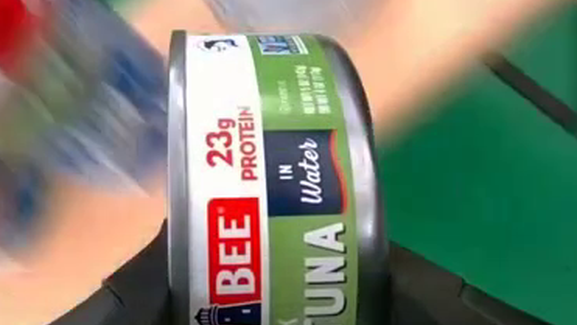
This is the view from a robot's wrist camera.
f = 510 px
**What's the depth to the spot at pixel (x=468, y=42)?
1: 5.6 inches
2: 7.9 inches
3: 4.0 inches**
2

**What's the distance to the green-labelled tuna can located at (x=279, y=232) from the camera position?
1: 1.0 inches
2: 3.0 inches
3: 1.7 inches**
2

**Distance from the spot at pixel (x=260, y=308) to the green-labelled tuna can located at (x=279, y=232)?**
0.5 inches

**Please tell me whether the spot at pixel (x=535, y=48) or the spot at pixel (x=47, y=185) is farther from the camera.
1: the spot at pixel (x=47, y=185)
2: the spot at pixel (x=535, y=48)**
2

**checking depth order, the spot at pixel (x=260, y=308) or the spot at pixel (x=562, y=276) nearer the camera?
1: the spot at pixel (x=260, y=308)
2: the spot at pixel (x=562, y=276)**
1

**So how far away from us is the spot at pixel (x=493, y=216) in this picture?
1: 6.7 inches
2: 12.7 inches**
2

**Need depth of the spot at pixel (x=518, y=221) from the camera.
1: 12.5 inches
2: 20.9 inches
3: 34.9 inches
4: 58.4 inches**
1

